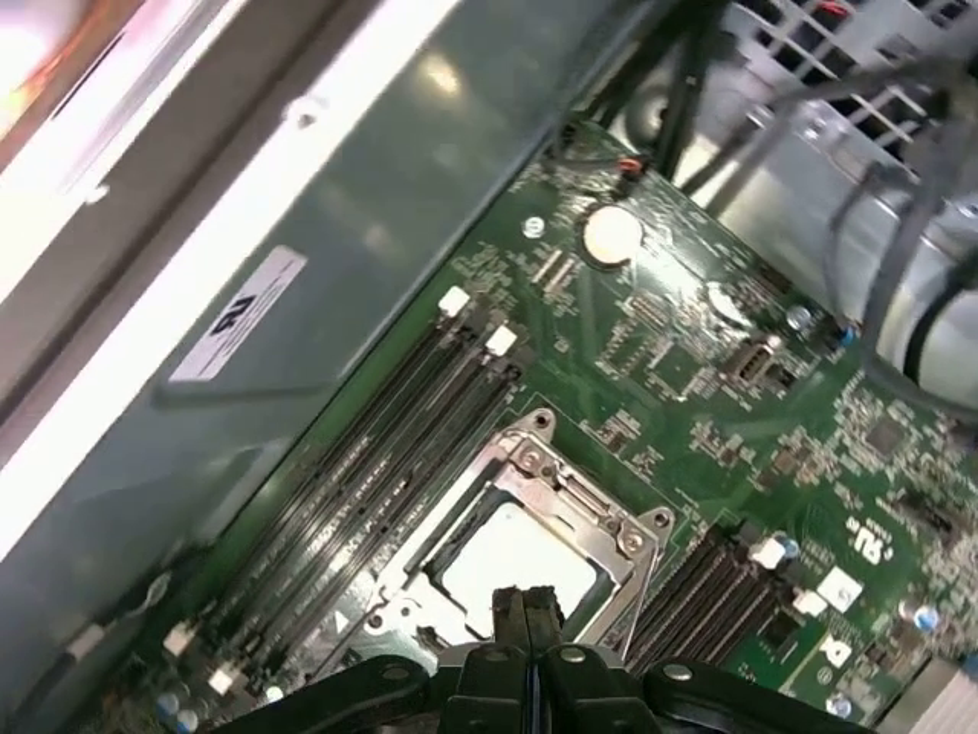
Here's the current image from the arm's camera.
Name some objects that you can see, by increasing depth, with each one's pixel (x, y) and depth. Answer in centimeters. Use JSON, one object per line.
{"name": "black cable", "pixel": [64, 662], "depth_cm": 17.0}
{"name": "black RAM slot", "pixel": [718, 598], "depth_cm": 21.3}
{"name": "black RAM slot", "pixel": [457, 430], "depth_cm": 21.6}
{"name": "black RAM slot", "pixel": [396, 459], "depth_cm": 21.7}
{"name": "black RAM slot", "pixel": [263, 580], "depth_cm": 21.7}
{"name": "black cable", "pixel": [558, 156], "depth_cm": 21.8}
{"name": "green motherboard", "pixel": [688, 376], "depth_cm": 21.8}
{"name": "black cable", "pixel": [963, 277], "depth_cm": 22.4}
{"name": "black cable", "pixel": [699, 48], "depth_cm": 22.4}
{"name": "black cable", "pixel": [783, 106], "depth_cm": 22.7}
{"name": "black cable", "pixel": [877, 178], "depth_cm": 23.0}

